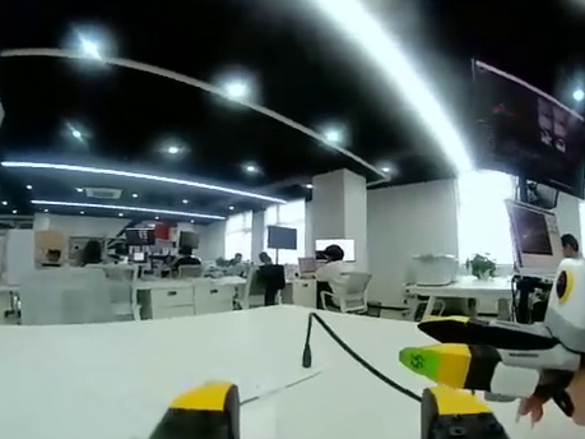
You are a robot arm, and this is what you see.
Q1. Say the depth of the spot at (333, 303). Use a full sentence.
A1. The range from the camera to the spot at (333, 303) is 3.18 m.

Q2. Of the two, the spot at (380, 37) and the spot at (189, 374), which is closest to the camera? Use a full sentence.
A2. Looking at the spot at (380, 37) and the spot at (189, 374), the camera sits closer to the spot at (189, 374).

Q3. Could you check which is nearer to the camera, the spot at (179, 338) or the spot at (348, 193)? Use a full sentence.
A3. Of the two, the spot at (179, 338) and the spot at (348, 193), the one nearest the camera is the spot at (179, 338).

